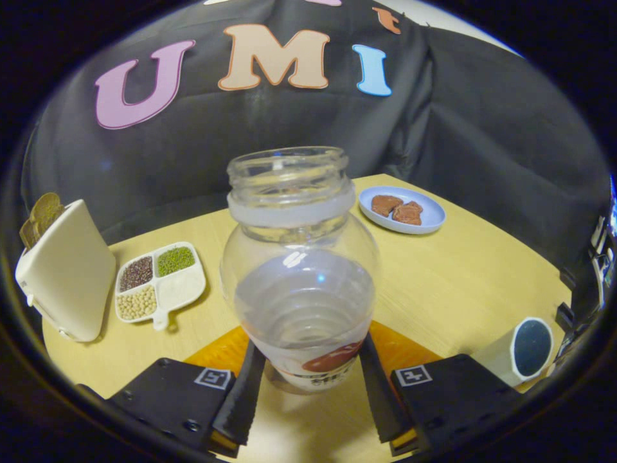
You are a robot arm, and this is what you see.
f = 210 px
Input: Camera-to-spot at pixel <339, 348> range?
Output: approximately 7.8 cm
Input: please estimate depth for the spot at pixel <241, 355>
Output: approximately 8.8 cm
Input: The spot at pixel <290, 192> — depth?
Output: approximately 6.4 cm
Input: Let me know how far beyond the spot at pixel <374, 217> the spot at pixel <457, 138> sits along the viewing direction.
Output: approximately 30.7 cm
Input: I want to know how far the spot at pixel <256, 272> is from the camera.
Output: approximately 7.2 cm
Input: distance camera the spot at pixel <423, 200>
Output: approximately 44.6 cm
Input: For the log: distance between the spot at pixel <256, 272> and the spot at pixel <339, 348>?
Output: approximately 5.3 cm
